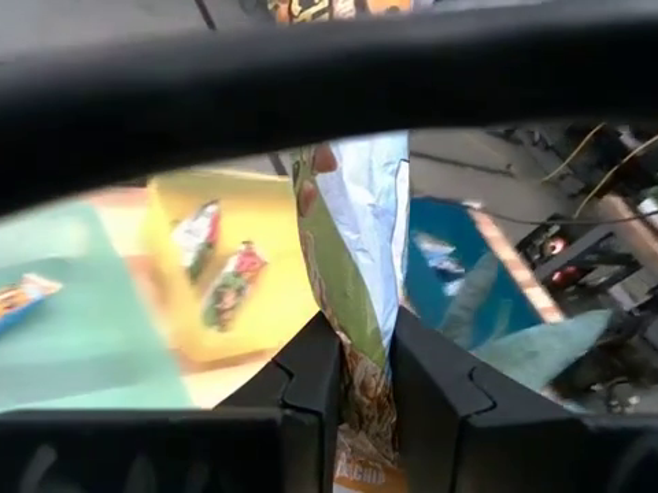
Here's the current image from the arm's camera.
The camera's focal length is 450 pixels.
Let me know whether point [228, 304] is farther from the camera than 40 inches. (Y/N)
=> N.
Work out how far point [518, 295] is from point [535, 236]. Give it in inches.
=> 85.8
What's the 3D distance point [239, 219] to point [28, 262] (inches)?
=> 9.1
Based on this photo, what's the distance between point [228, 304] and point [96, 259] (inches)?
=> 5.1
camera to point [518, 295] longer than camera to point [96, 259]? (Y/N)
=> Y.
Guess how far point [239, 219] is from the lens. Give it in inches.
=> 21.6
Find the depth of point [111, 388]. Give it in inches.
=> 13.7
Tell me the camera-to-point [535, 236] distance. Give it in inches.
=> 104.2
